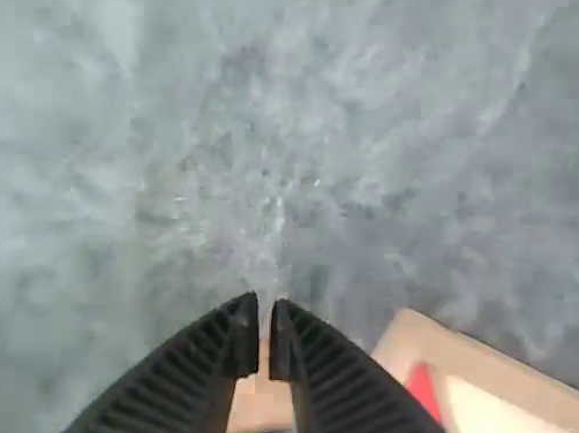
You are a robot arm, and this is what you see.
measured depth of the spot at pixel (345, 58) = 132 mm.
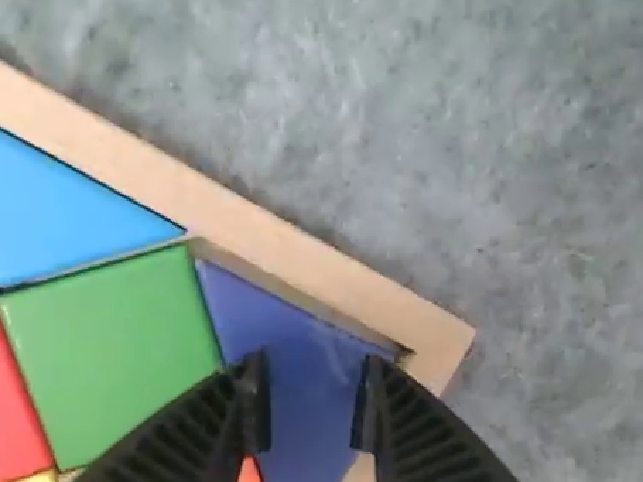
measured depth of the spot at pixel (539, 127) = 138 mm.
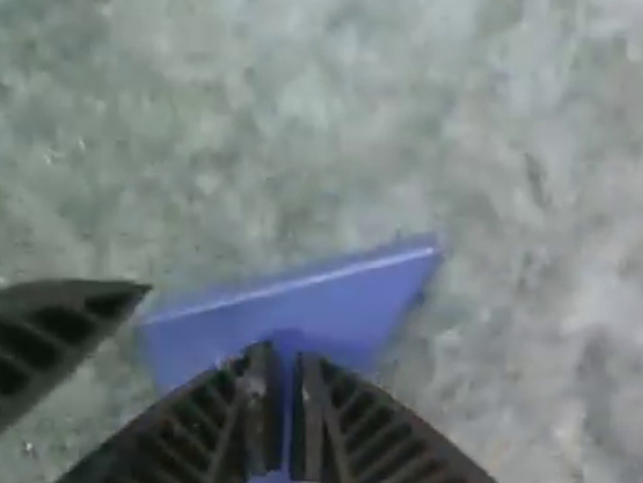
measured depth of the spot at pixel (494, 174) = 130 mm.
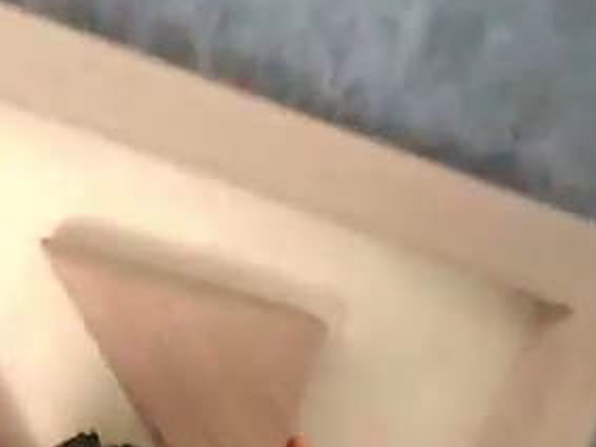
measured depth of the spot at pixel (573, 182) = 127 mm.
